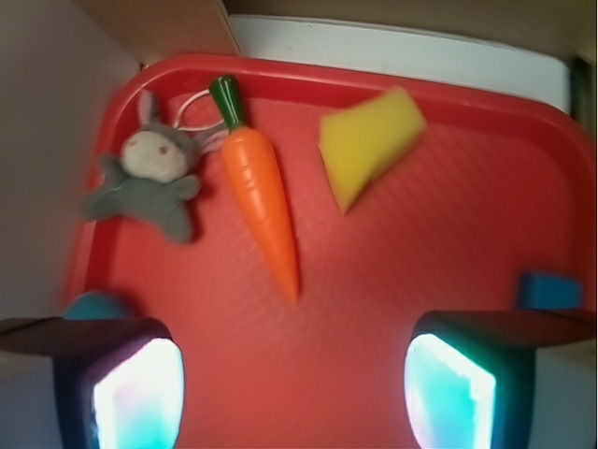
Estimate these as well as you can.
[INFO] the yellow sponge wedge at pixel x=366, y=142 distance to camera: 5.9 in.
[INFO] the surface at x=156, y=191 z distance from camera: 6.4 in.
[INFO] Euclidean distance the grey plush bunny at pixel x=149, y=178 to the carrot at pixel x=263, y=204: 2.4 in.
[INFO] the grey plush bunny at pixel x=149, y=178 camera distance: 6.4 in.
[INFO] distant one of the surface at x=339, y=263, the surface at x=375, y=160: The surface at x=339, y=263.
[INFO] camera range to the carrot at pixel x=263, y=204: 6.5 in.
